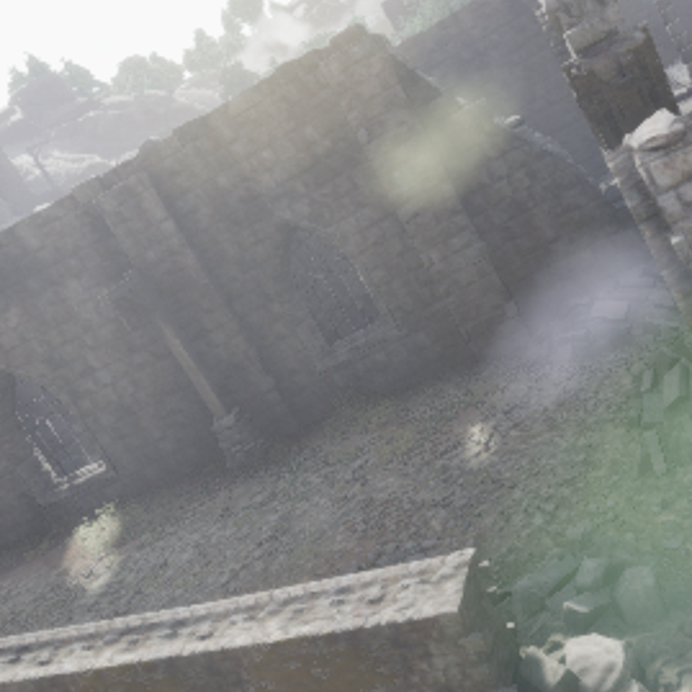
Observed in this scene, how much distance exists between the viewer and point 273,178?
17448 millimetres

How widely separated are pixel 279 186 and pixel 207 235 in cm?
195

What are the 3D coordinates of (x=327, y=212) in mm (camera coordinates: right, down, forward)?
(-286, -2889, 17449)

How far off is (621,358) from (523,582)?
556 cm

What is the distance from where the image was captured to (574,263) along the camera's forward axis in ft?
54.8

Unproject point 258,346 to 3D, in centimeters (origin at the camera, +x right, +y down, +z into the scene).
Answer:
(-175, -14, 1902)

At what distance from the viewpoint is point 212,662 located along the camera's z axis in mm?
9260

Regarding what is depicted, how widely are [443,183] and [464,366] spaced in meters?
4.09

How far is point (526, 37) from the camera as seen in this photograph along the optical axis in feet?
78.8

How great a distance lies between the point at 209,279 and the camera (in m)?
18.3

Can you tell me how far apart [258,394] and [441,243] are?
5.38m

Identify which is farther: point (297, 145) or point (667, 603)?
point (297, 145)

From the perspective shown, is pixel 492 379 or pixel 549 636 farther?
pixel 492 379

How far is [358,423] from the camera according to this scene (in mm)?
17934

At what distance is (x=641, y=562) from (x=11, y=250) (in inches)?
590

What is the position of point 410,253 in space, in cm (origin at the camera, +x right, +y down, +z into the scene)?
(144, -203, 1741)

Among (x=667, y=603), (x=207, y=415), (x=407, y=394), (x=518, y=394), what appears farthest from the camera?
(x=207, y=415)

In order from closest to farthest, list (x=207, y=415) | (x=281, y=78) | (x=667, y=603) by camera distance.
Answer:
(x=667, y=603) < (x=281, y=78) < (x=207, y=415)

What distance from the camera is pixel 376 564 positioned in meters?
12.5

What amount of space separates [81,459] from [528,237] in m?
15.7

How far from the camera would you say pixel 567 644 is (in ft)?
29.6

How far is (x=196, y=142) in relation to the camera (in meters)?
17.5

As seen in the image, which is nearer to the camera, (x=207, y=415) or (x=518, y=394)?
(x=518, y=394)
